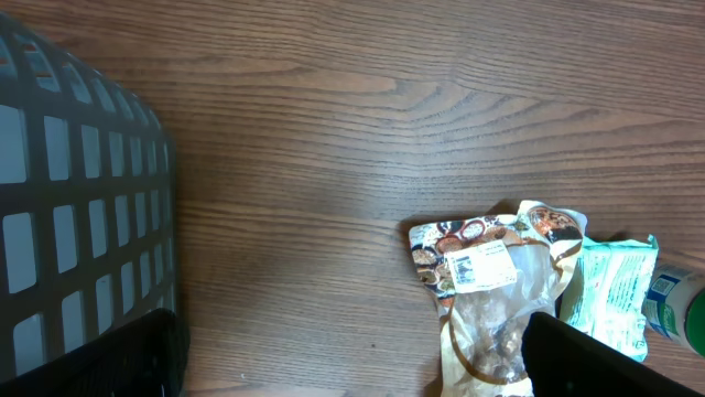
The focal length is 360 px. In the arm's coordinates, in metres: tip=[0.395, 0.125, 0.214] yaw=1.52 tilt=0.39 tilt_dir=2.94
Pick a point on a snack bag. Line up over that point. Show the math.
Snack bag: pixel (496, 260)
Where the gripper would land: (336, 220)
Offset right in the picture ≈ 0.129 m
Offset up in the picture ≈ -0.027 m
Picture right, in the arm's axes = (cos(yaw), sin(yaw)) = (cos(1.52), sin(1.52)) = (0.051, 0.999)
Picture up, in the arm's axes = (-sin(yaw), cos(yaw)) = (-0.999, 0.051)
Move = offset right × picture right + offset up × picture up = 0.129 × (0.051, 0.999) + (-0.027) × (-0.999, 0.051) = (0.034, 0.127) m
Goal = tip + move = (0.395, 0.125) + (0.034, 0.127) = (0.429, 0.252) m
Length of the move = √(0.034² + 0.127²) = 0.131 m
Lined up before the move (within 0.02 m)? 0.131 ≥ 0.02, so no
